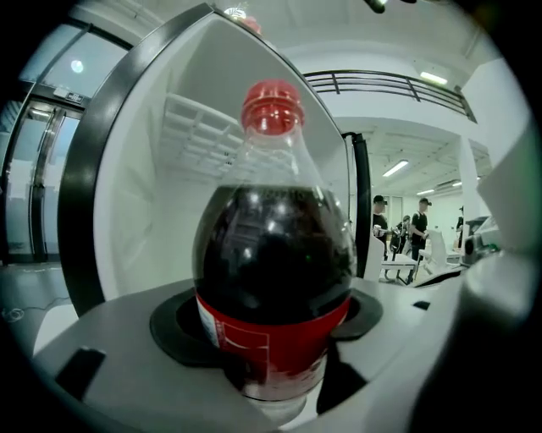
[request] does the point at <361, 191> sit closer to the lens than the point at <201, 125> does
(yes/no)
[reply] no
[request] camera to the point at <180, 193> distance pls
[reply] 219 millimetres
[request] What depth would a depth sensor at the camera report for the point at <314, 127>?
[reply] 240 millimetres
